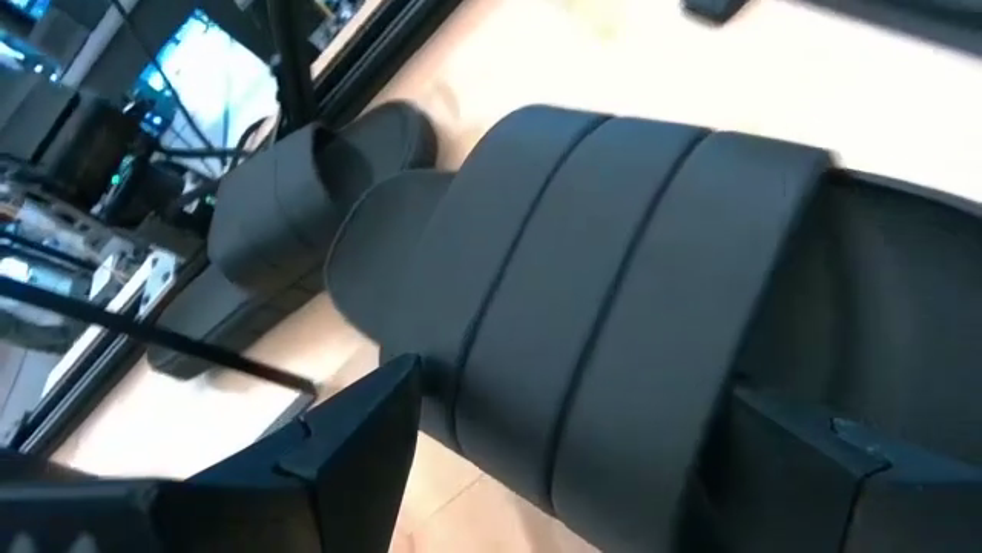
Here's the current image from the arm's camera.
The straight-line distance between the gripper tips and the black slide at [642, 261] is 3.5 cm.
